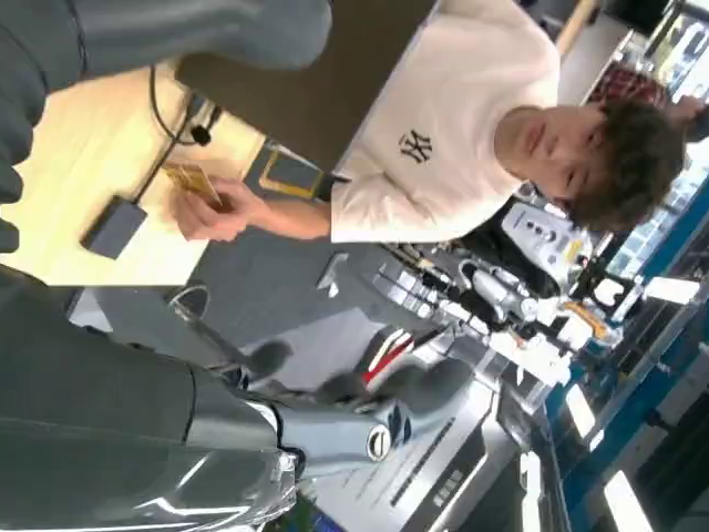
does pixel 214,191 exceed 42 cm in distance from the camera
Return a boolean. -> True
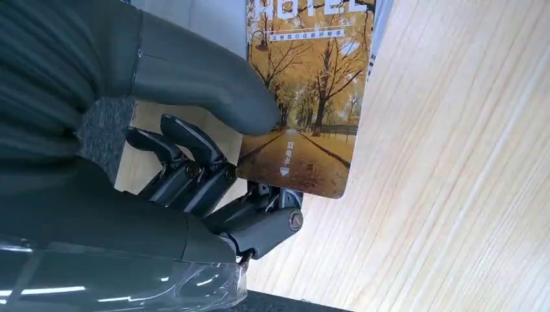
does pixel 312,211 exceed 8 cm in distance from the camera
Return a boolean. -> True
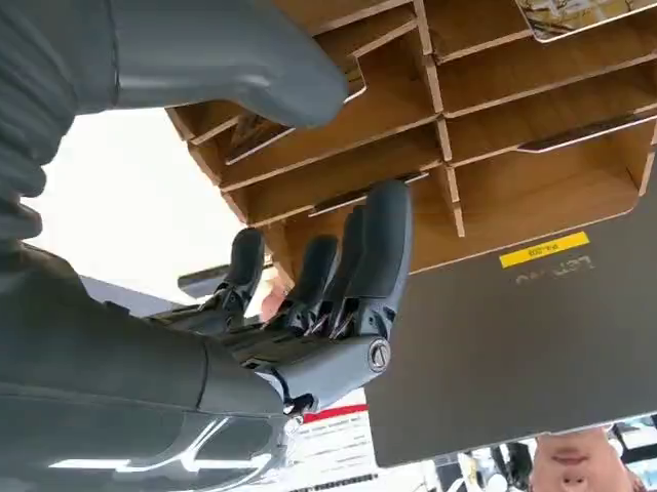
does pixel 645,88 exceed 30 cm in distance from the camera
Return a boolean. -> False
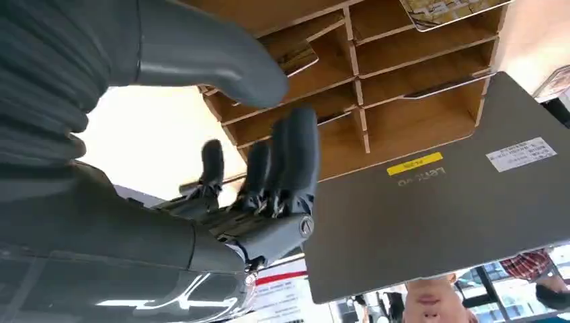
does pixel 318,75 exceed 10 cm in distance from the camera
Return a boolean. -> True
